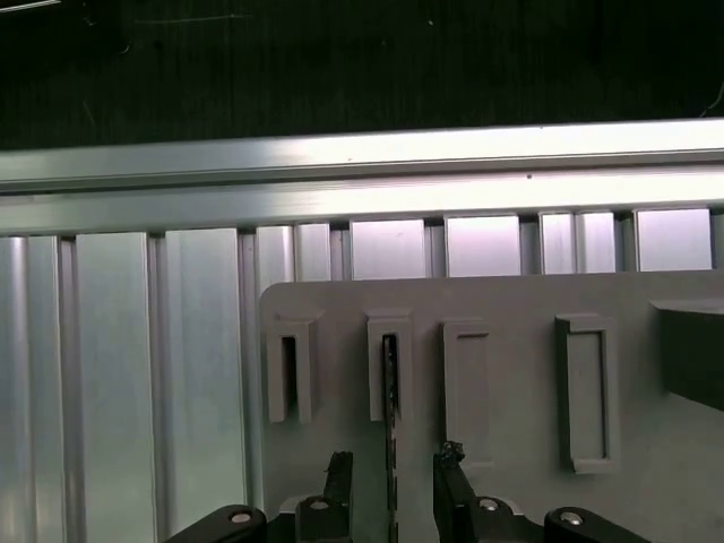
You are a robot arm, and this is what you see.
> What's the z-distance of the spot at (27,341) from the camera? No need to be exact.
About 19 cm
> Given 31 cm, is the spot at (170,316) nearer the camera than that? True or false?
True
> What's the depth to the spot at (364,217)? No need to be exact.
About 19 cm
